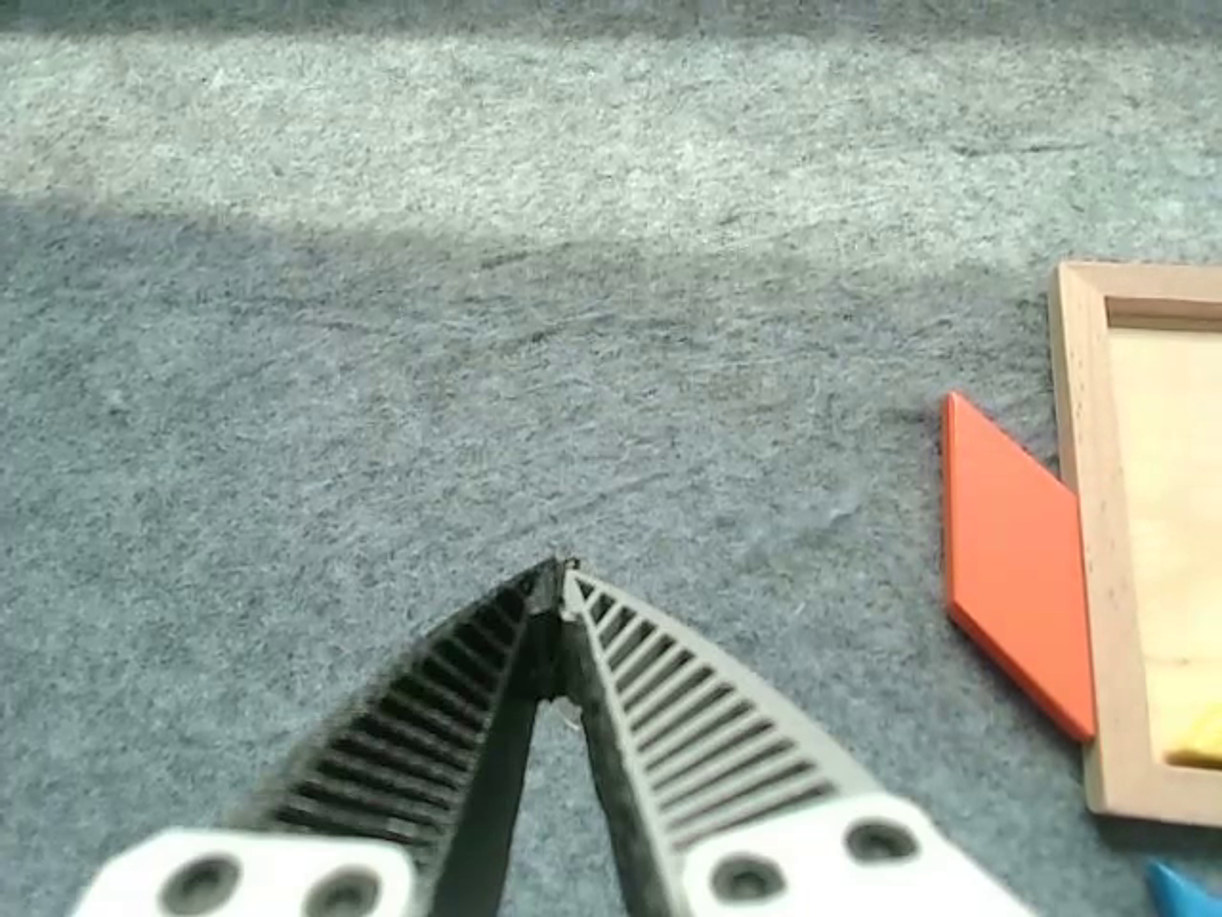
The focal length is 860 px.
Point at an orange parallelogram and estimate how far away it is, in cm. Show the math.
Pixel: (1018, 564)
Edges: (943, 572), (1082, 561)
Size in the image = √((1082 − 943)² + (572 − 561)²) = 139 px
Real size ≈ 2.7 cm
Distance from the camera = focal length × real size ÷ size in the image = 860 × 2.7 ÷ 139 = 16.7 cm
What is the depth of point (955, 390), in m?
0.20
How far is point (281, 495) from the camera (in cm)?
20.5
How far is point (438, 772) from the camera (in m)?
0.09
